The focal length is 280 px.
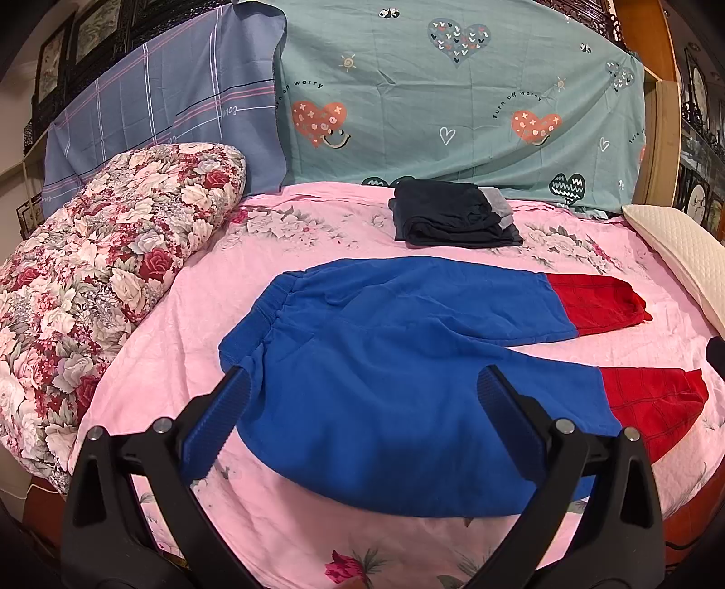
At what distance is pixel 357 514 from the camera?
0.15 m

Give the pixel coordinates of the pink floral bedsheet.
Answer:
[281,535]

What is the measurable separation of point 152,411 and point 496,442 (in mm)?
340

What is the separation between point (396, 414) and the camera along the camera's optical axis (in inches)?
8.43

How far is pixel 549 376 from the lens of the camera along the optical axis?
23.9 cm

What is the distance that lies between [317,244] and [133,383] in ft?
1.29

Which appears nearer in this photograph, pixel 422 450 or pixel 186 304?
pixel 422 450

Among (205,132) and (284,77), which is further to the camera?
(205,132)

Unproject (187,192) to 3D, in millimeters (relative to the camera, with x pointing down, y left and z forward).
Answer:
(-200, 367, 475)

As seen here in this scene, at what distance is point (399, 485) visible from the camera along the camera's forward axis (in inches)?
6.50

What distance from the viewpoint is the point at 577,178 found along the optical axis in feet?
2.08

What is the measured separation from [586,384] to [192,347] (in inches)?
18.66

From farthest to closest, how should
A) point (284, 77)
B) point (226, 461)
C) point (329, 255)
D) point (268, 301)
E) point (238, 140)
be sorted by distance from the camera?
point (238, 140)
point (284, 77)
point (329, 255)
point (268, 301)
point (226, 461)

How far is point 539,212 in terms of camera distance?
61.9 cm

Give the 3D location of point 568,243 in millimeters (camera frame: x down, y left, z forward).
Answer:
(-103, -479, 513)

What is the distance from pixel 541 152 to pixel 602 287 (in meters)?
0.47

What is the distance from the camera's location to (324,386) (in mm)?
228

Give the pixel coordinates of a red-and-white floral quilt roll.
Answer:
(100,272)

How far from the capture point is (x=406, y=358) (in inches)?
9.98
